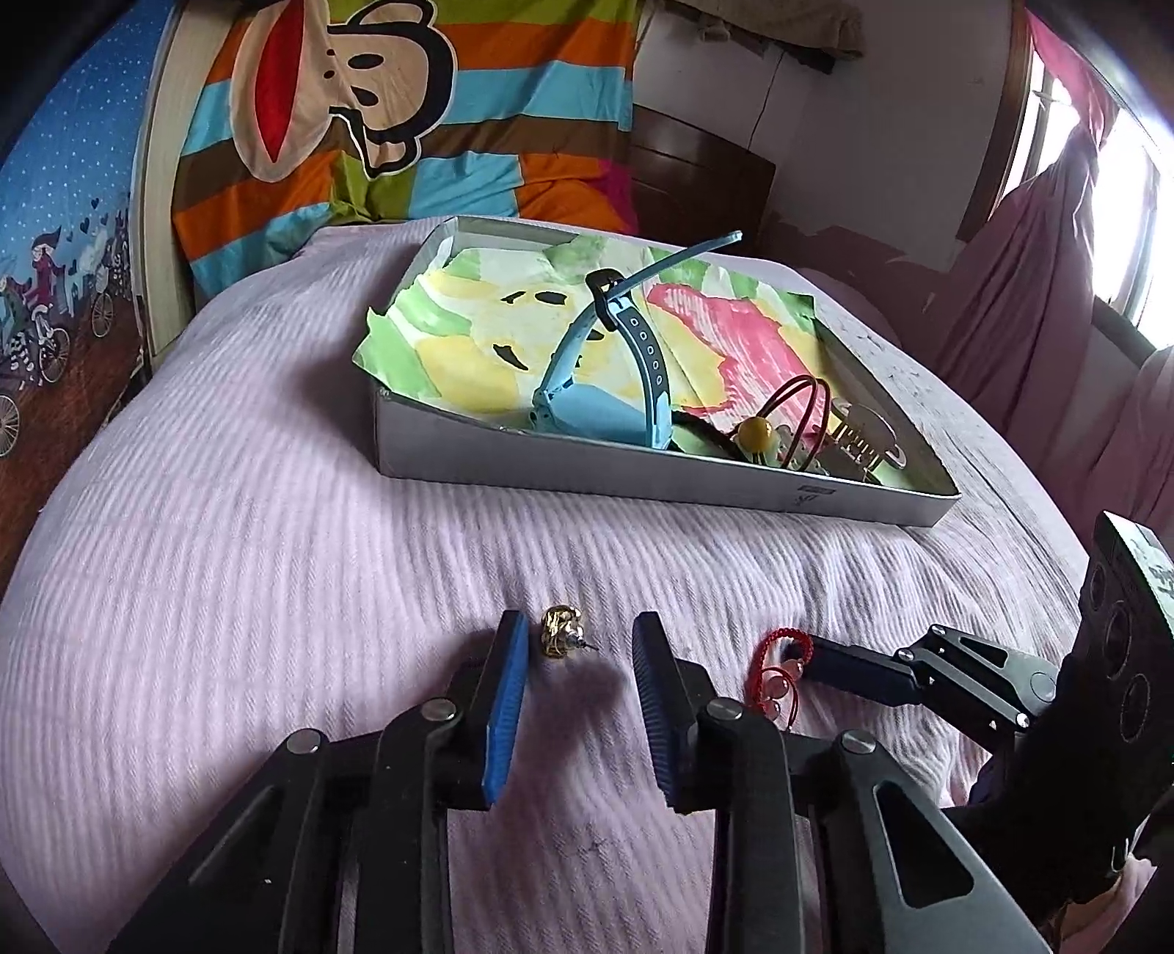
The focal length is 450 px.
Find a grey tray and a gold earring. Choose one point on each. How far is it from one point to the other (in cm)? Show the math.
Grey tray: at (588, 470), depth ≈ 15.7 cm
Gold earring: at (562, 632), depth ≈ 12.1 cm
Gap across the image ≈ 4.8 cm
Depth gap = 15.7 - 12.1 = 3.6 cm
Total distance = sqrt(gap across the image^2 + depth gap^2) = sqrt(4.8^2 + 3.6^2) = 6.0 cm
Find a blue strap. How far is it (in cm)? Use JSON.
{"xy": [646, 360], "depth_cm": 15.3}
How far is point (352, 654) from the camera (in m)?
0.092
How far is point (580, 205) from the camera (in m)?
1.018
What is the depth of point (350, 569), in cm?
10.8
